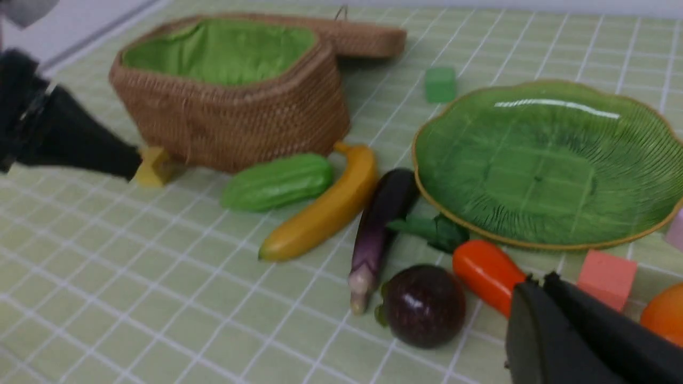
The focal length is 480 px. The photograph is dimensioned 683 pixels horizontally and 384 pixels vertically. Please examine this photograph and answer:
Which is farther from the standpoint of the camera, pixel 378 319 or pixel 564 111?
pixel 564 111

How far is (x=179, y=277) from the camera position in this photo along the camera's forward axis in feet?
1.53

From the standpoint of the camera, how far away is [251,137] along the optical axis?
0.50 m

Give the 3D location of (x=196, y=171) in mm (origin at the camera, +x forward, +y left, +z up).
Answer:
(580, 176, 29)

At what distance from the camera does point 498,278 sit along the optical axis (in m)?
0.37

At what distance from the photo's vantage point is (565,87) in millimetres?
520

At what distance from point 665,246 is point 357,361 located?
27.7 cm

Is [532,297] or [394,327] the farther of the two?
[394,327]

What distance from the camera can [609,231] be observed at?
16.54 inches

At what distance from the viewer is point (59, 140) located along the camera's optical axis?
320 mm

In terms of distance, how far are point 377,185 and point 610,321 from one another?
1.237ft

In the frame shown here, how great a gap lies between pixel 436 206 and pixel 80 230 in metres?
0.39

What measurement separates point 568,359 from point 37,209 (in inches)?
25.10

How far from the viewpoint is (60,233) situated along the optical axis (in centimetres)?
54.0

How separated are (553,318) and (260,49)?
57.2cm

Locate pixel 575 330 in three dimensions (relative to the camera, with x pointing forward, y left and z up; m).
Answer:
(0.092, -0.044, -0.025)

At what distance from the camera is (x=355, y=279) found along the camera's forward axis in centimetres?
40.6

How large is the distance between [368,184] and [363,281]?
115mm

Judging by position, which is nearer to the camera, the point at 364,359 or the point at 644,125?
the point at 364,359

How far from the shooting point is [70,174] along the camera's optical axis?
2.035ft

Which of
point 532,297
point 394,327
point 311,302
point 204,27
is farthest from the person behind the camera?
point 204,27

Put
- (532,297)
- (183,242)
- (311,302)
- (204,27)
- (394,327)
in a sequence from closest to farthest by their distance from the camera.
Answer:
(532,297) → (394,327) → (311,302) → (183,242) → (204,27)

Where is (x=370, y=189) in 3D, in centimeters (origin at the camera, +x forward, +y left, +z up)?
(48.3, -2.7, 0.7)
